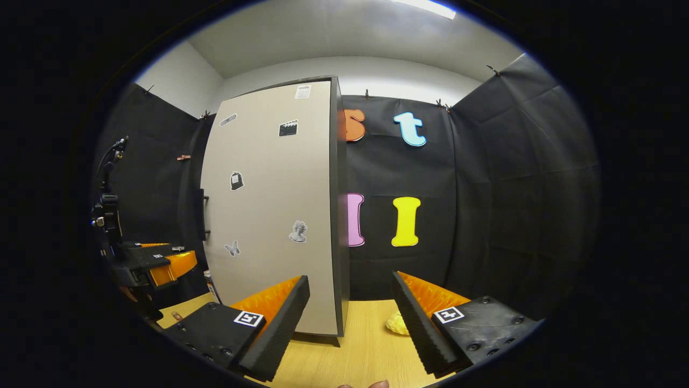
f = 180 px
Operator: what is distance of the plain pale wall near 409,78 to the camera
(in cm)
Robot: Close to 79.4 cm.
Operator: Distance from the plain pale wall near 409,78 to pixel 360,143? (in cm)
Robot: Roughly 69.6 cm in a straight line.
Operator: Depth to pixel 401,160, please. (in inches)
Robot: Somewhere near 26.8 in.
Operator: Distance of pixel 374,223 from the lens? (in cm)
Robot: Close to 66.8 cm.
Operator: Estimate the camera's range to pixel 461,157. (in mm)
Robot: Around 622 mm.
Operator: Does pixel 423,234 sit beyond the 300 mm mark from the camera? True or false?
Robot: True
